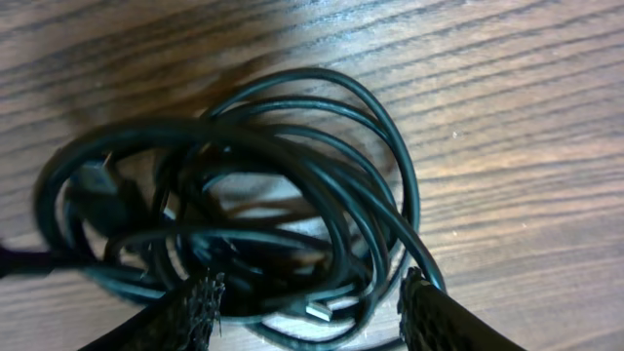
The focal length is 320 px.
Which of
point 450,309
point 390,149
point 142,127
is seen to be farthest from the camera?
point 390,149

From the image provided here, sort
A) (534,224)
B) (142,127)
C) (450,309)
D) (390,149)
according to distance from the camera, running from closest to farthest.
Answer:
(450,309), (142,127), (390,149), (534,224)

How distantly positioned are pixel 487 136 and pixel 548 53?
40 mm

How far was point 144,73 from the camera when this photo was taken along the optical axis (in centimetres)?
10.9

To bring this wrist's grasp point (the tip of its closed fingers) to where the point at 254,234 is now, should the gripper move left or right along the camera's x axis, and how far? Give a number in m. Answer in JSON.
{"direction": "left", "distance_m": 0.023}

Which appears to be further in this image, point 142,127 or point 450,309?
point 142,127

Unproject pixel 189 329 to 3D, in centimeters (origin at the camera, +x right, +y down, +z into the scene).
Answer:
(-3.0, 3.8, 7.8)

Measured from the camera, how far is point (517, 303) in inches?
7.91

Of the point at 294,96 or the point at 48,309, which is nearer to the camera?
the point at 294,96

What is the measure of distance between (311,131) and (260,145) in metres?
0.026

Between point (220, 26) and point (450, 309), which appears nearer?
point (450, 309)

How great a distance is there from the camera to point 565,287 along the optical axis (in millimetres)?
201

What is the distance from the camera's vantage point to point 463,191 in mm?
153

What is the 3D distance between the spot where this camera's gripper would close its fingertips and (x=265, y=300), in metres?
0.047

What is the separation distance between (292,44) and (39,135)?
0.097 meters

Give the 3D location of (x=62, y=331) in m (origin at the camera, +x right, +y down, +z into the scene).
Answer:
(-0.123, 0.076, 0.155)

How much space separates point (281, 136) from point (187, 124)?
0.036 meters

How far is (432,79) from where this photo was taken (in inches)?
4.96

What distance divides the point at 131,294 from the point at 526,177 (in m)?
0.183

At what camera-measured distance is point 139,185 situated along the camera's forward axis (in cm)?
12.6

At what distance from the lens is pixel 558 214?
171mm

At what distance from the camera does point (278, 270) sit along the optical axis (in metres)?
0.149

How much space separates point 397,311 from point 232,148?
14.1 centimetres

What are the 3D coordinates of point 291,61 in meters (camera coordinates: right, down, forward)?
(-0.008, -0.041, 0.115)

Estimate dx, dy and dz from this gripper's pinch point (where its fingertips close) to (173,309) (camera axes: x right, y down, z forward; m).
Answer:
(-0.030, -0.004, -0.025)

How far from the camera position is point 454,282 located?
18.2 cm

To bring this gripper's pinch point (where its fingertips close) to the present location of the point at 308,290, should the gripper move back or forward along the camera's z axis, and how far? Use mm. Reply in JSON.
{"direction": "forward", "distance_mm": 41}
